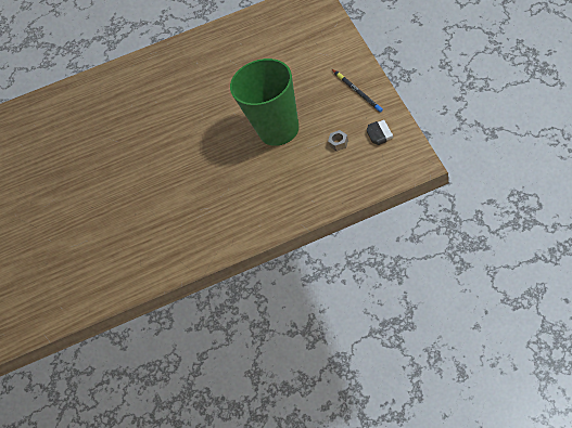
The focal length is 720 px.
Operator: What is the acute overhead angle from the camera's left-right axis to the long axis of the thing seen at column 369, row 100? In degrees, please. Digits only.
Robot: 55
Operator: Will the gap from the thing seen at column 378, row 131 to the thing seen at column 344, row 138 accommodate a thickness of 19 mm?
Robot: yes
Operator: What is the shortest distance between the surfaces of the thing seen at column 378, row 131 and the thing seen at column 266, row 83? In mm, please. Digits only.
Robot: 104
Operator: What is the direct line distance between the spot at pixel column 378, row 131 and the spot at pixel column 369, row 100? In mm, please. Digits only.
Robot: 69
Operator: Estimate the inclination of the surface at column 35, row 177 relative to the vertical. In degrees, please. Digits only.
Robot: 90
